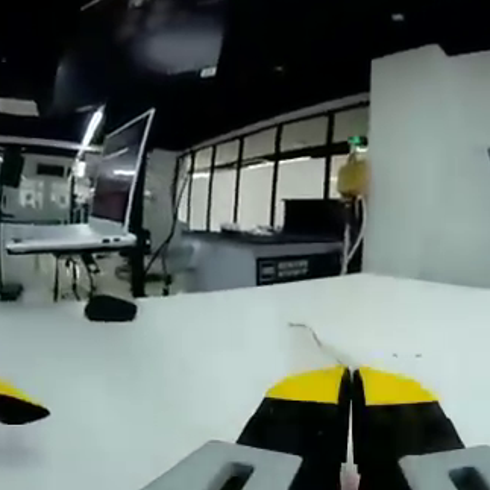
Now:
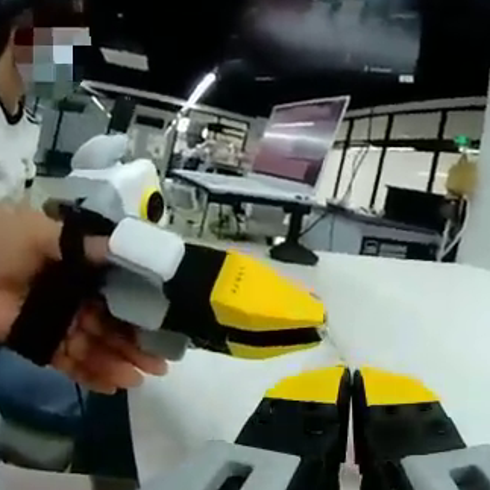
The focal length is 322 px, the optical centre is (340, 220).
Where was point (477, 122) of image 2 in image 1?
[364, 118]
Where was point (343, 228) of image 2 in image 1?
[236, 253]
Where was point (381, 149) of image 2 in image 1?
[274, 163]
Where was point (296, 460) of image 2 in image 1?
on the gripper
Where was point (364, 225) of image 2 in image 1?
[257, 246]
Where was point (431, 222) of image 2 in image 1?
[331, 229]
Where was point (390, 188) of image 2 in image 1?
[287, 202]
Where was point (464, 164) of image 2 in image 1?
[353, 164]
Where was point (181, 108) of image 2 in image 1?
[77, 152]
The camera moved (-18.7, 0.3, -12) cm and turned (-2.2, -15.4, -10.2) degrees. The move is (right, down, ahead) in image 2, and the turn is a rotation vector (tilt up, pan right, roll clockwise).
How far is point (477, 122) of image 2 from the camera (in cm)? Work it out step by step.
In image 1: (364, 118)
Lens distortion: too large to triangulate
Depth by eye ≈ 352.5 cm
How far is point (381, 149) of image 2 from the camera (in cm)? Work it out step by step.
In image 1: (274, 163)
Lens distortion: small
Corrected for the turn = (274, 163) rotated by (2.2, 15.4, 10.2) degrees = (373, 148)
Shift in x = 373 - 381 = -8 px, too small to triangulate
Depth by eye ≈ 469.0 cm
